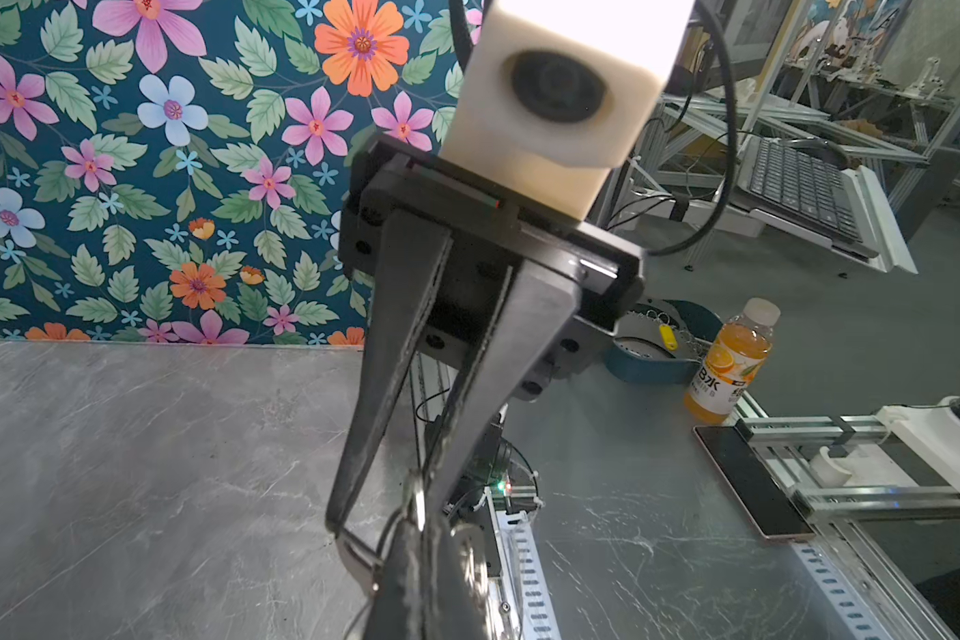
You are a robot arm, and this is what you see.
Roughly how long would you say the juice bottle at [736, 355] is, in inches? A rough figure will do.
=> 8
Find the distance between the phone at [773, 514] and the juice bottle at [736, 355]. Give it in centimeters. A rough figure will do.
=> 20
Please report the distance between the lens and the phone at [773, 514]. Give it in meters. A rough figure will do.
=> 0.61
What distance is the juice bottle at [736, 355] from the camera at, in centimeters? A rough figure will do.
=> 67
